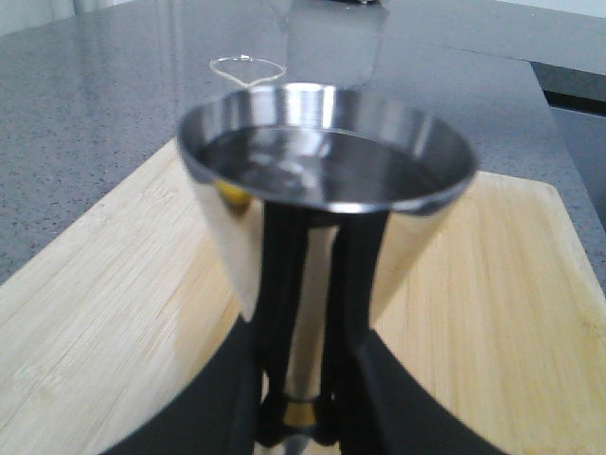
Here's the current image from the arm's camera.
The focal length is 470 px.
In this image, the depth of the spot at (384,406) is roughly 7 cm.
The distance from the camera to the spot at (84,387) is 17 cm.
The spot at (543,210) lies at a distance from the spot at (316,153) of about 25 cm.
For the spot at (543,210) versus the spot at (151,276), the deeper object is the spot at (543,210).
